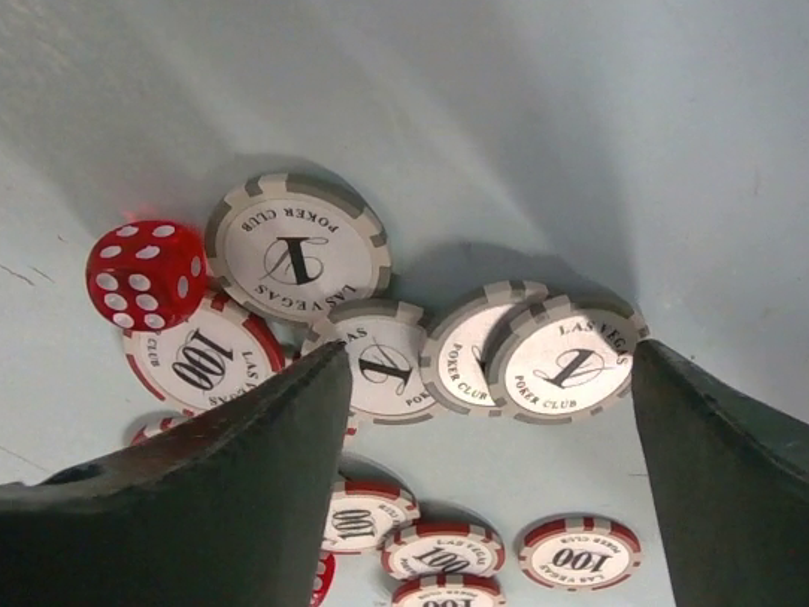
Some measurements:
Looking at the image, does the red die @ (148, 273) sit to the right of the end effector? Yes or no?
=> no
